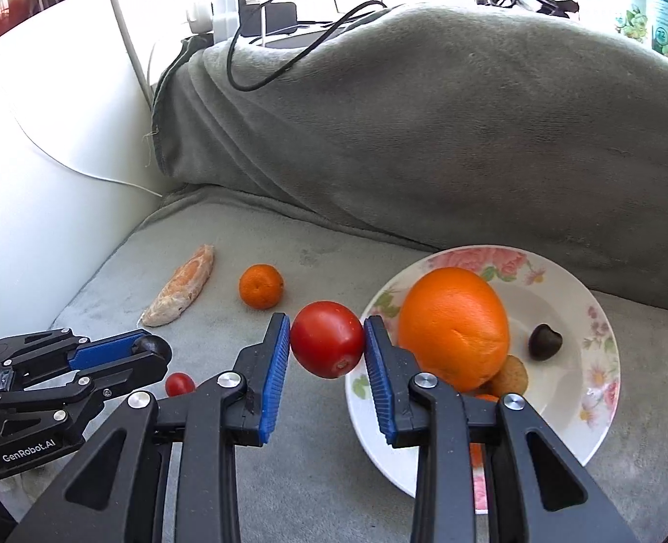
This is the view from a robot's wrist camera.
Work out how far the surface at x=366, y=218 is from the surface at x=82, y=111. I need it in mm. 405
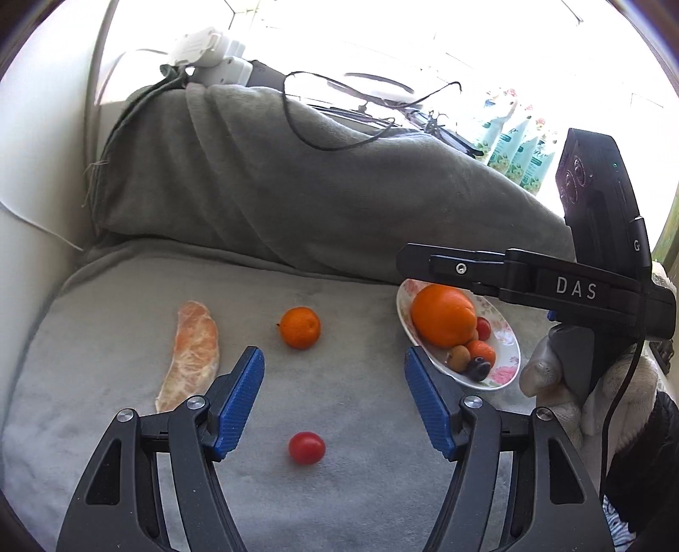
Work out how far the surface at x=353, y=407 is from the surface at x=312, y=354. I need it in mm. 61
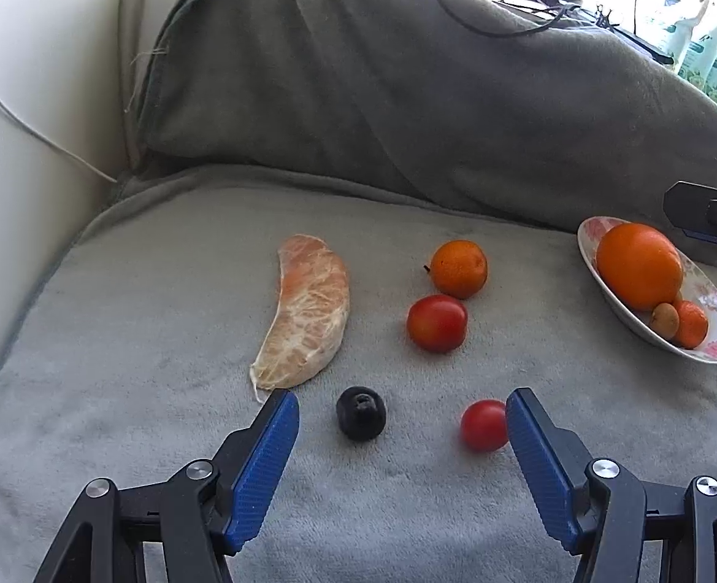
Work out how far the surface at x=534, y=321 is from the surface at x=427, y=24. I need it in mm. 213
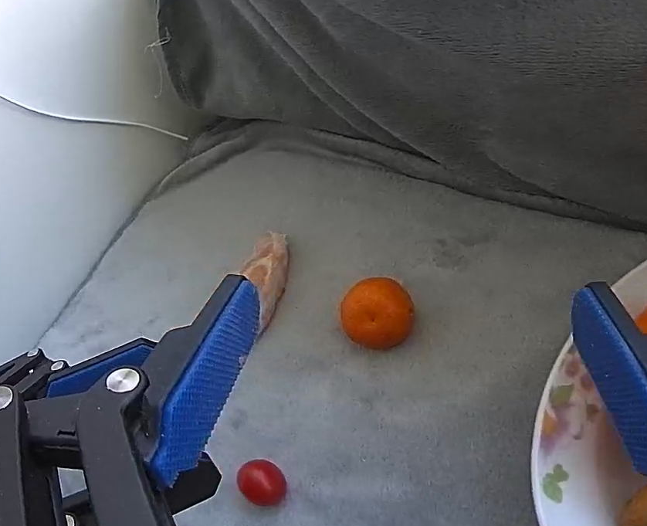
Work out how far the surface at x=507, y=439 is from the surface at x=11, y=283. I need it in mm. 403
